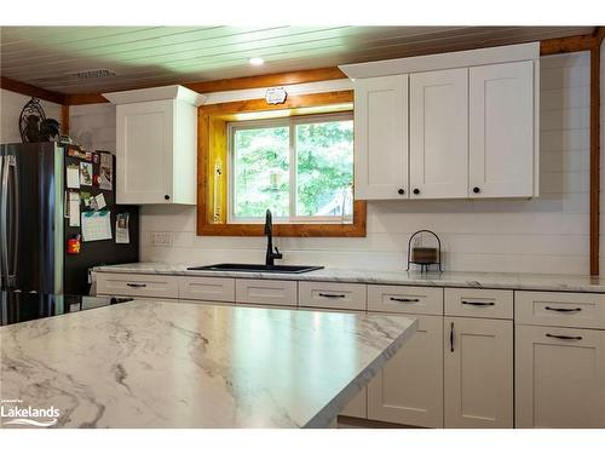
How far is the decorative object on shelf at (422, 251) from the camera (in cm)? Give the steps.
Edge pixels: (424, 229), (424, 272)
True size: about 26.0 cm
Apparent size = 272 - 229 = 43 px
Focal length: about 490 px
Distance = focal length * true size / apparent size = 490 * 26.0 / 43 = 296.3 cm
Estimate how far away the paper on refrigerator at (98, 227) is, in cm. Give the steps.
Edge pixels: (81, 226), (111, 226)
True size: about 22.1 cm
Apparent size = 111 - 81 = 30 px
Distance = focal length * true size / apparent size = 490 * 22.1 / 30 = 361.0 cm
